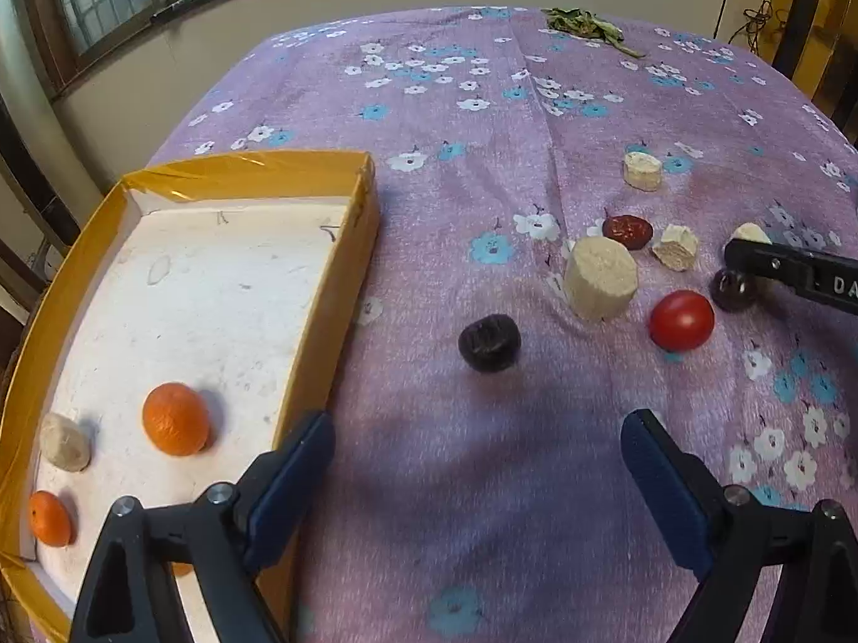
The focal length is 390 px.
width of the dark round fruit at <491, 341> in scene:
2.5 cm
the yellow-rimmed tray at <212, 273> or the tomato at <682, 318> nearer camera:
the tomato
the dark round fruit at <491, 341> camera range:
15.5 cm
